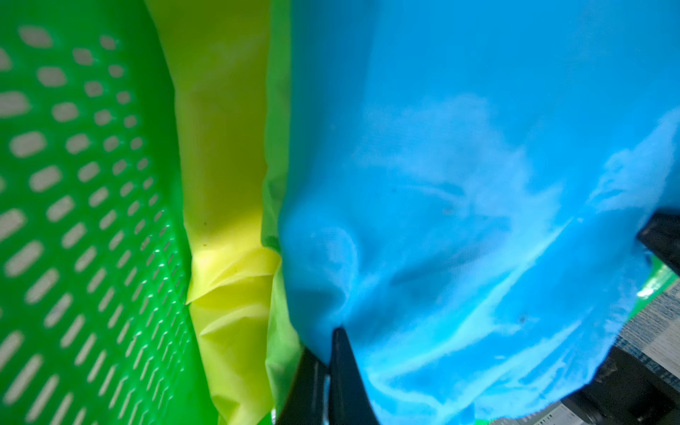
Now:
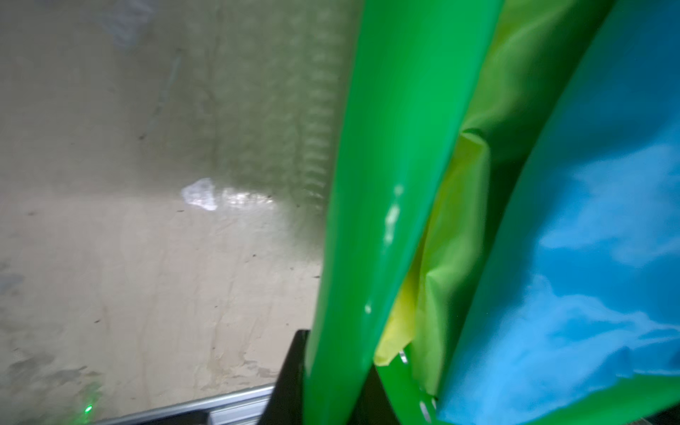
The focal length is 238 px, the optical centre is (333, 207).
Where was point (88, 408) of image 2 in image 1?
out of view
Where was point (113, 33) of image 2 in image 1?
out of view
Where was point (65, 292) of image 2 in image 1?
out of view
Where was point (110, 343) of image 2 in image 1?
out of view
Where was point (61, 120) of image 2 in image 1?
out of view
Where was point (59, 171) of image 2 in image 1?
out of view
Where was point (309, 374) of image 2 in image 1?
moved
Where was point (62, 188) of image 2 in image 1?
out of view
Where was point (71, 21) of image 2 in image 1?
out of view
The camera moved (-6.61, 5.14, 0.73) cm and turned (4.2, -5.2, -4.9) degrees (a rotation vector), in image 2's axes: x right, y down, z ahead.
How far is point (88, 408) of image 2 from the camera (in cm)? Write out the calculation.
In image 1: out of view, so can't triangulate
Depth: about 17.0 cm
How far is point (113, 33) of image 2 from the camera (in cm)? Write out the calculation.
In image 1: out of view, so can't triangulate
Depth: about 8.9 cm
